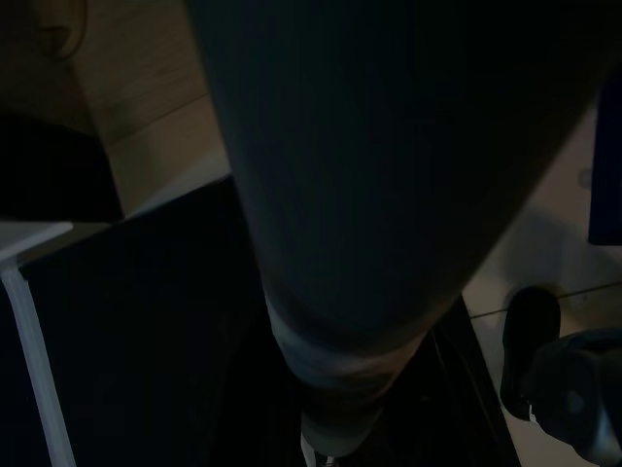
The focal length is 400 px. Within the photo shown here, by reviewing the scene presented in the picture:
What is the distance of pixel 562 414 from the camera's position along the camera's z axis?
0.327m

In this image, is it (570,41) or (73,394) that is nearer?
(570,41)

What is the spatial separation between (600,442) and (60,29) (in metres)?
1.076

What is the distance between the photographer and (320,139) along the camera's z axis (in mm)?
41

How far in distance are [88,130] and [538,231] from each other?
88.1 cm

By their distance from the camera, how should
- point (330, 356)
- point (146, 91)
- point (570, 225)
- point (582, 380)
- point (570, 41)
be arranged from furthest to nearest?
point (146, 91) > point (570, 225) > point (582, 380) > point (330, 356) > point (570, 41)

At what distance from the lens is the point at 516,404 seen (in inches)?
23.52

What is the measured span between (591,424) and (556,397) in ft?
0.190

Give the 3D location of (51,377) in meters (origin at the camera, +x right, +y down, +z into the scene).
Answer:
(-0.569, 0.311, 0.856)

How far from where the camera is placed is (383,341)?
6.0 centimetres

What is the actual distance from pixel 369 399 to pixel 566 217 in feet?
2.005

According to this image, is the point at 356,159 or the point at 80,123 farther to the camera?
the point at 80,123

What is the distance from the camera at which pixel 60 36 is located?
819 millimetres

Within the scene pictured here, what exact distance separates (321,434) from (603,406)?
11.38 inches

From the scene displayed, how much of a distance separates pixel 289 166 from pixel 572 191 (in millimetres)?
640

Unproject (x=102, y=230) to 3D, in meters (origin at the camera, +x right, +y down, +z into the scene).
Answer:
(-0.438, -0.013, 0.818)

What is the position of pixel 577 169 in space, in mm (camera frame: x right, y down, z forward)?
(382, -95, 553)

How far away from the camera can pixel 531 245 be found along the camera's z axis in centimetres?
57.8

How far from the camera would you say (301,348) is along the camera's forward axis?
62 mm

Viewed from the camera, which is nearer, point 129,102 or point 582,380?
point 582,380

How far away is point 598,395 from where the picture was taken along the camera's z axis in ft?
0.918

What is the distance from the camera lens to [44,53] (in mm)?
869

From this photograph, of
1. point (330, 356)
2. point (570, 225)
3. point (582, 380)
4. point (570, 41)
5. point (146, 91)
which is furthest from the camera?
point (146, 91)
